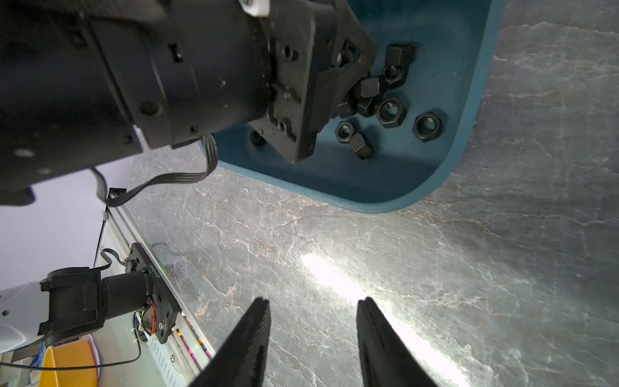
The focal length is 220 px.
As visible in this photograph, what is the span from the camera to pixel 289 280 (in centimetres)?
23.0

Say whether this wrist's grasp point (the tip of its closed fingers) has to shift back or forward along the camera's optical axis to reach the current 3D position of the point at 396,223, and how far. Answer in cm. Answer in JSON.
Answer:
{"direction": "forward", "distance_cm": 8.1}

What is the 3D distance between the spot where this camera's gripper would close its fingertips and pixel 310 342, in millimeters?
146

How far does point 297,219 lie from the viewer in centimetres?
23.0

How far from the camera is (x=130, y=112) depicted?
0.225ft

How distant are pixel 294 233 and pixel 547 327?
0.189 meters

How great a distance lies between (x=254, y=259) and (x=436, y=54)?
10.07 inches

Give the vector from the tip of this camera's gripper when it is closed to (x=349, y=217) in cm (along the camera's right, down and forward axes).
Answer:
(3.5, -2.6, 10.3)

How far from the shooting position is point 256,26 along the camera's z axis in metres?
0.088

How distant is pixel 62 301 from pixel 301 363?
0.335m

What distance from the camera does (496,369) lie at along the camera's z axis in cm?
13.7

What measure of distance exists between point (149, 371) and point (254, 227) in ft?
1.161

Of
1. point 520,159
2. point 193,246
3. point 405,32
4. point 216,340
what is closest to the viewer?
point 520,159

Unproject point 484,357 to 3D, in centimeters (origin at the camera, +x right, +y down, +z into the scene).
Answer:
(11.3, 10.2, 14.0)

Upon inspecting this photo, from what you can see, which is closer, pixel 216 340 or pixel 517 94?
pixel 517 94

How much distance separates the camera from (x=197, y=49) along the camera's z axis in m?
0.076

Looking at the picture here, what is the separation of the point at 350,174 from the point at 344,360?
0.154 m

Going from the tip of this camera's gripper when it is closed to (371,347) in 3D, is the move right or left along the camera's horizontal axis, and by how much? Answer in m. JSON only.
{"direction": "right", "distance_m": 0.019}

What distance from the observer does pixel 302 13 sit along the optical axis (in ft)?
0.244

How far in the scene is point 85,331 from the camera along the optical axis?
0.309 meters

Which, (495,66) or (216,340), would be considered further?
(216,340)

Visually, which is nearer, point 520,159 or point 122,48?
point 122,48

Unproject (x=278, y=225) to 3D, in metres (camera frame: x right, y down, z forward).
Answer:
(-0.035, 0.038, 0.243)

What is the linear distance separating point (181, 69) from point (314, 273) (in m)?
0.189

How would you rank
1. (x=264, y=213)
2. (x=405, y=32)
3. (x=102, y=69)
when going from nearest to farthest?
(x=102, y=69) < (x=405, y=32) < (x=264, y=213)

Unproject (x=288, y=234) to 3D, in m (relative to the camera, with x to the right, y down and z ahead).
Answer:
(-0.024, 0.046, 0.235)

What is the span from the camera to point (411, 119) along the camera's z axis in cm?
17.3
